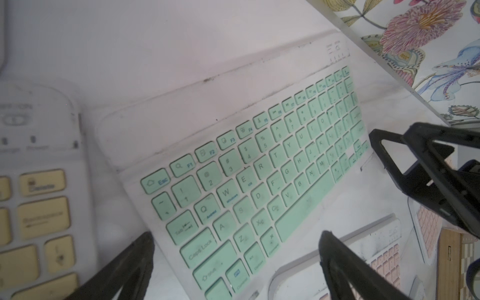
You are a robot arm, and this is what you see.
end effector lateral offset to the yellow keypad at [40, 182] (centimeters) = 9 left
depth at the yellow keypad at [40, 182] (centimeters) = 7
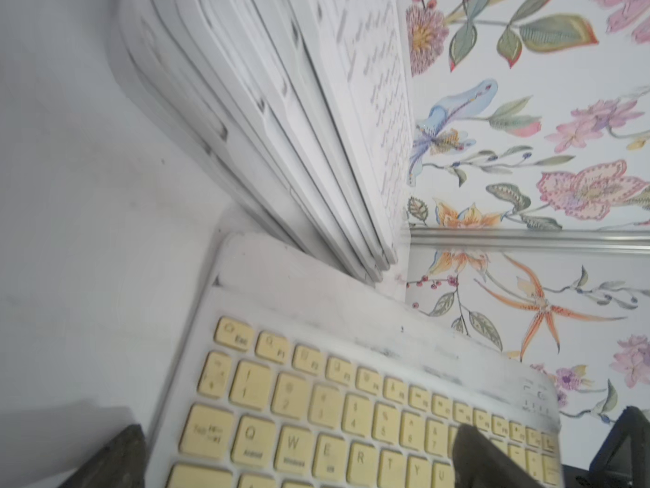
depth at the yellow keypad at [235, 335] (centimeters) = 12
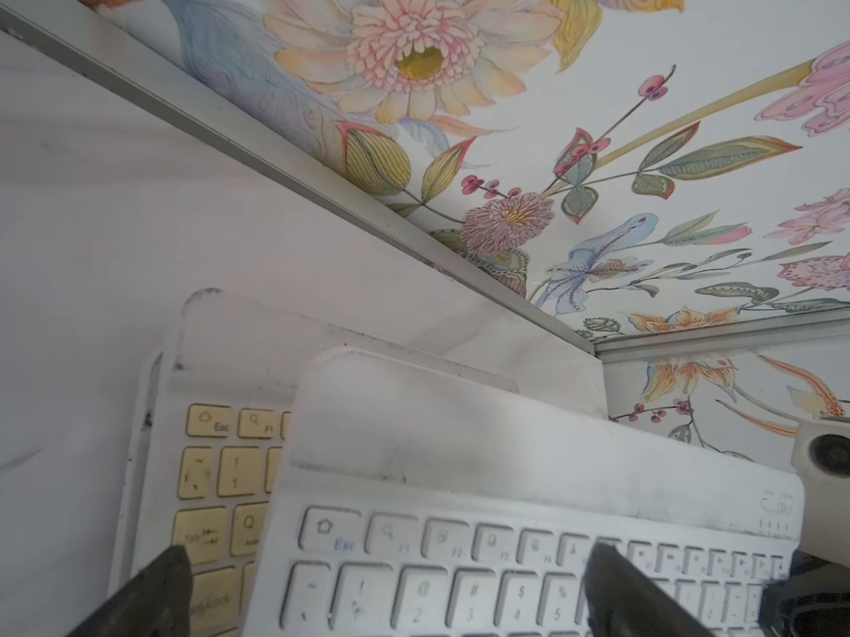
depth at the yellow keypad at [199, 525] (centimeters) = 11
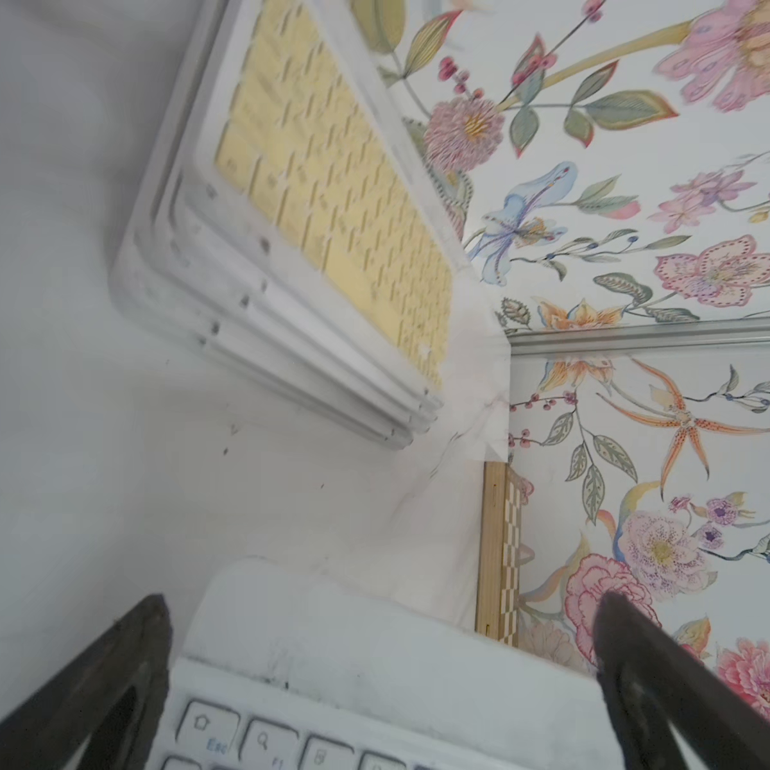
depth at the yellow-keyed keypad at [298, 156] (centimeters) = 18
